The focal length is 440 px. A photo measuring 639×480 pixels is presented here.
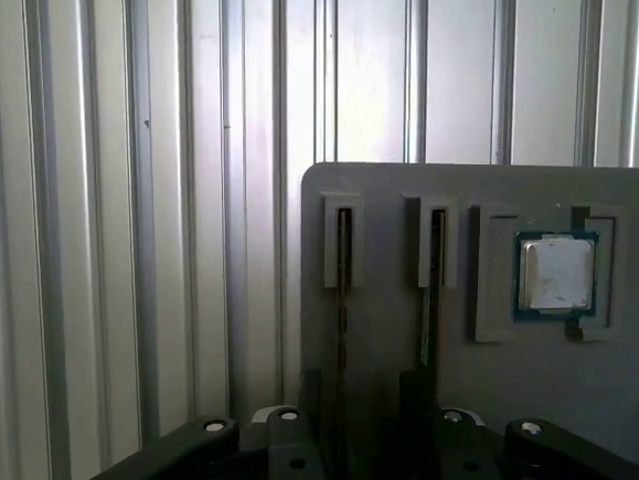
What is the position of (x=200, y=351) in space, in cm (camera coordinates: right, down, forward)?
(-5.4, 5.0, 19.6)

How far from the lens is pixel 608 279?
18.0cm

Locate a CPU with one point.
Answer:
[556,273]

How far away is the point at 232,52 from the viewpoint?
0.19 metres

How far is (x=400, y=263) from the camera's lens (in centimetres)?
18.5

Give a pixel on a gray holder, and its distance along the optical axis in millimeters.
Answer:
(396,194), 184 millimeters

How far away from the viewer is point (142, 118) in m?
0.19

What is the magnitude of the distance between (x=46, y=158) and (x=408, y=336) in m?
0.17

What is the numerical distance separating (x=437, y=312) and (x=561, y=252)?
0.186ft

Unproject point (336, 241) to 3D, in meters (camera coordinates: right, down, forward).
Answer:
(0.006, 0.000, 0.167)

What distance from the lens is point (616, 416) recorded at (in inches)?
7.66

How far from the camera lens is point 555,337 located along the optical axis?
19.1cm

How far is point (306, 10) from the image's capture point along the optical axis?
18.7 cm

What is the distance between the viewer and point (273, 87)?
0.619 ft

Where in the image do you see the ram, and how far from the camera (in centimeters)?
[341,268], 16.8 centimeters

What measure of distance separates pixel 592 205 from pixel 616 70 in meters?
0.06

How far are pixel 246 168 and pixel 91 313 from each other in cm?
9.4
